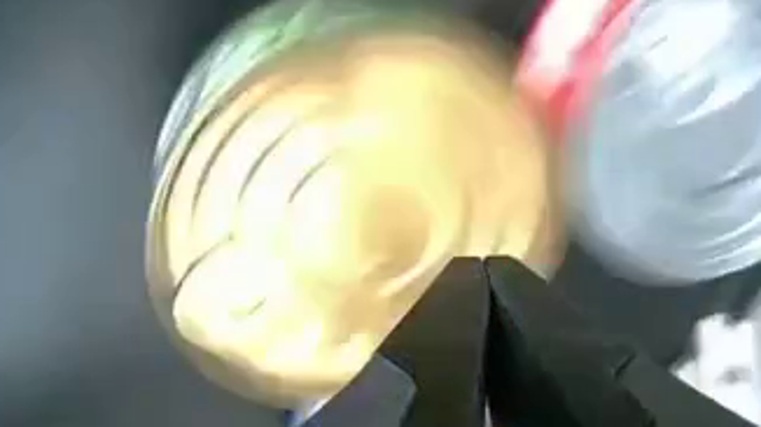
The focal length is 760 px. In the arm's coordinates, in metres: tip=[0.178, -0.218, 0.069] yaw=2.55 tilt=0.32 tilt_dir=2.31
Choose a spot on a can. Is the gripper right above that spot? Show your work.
Can: at (738, 15)
Going straight down, the gripper lands at: (355, 105)
Error right in the picture ≈ 0.086 m
Error up in the picture ≈ 0.021 m
Picture right, in the arm's axes = (cos(yaw), sin(yaw)) = (cos(2.55), sin(2.55)) = (-0.830, 0.558)
Picture up, in the arm's axes = (-sin(yaw), cos(yaw)) = (-0.558, -0.830)
Move = error right × picture right + error up × picture up = 0.086 × (-0.830, 0.558) + 0.021 × (-0.558, -0.830) = (-0.083, 0.031) m
Target = tip + move = (0.178, -0.218) + (-0.083, 0.031) = (0.095, -0.187) m
Length of the move = √((-0.083)² + 0.031²) = 0.089 m
Lined up (within 0.02 m)? 0.089 ≥ 0.02, so no
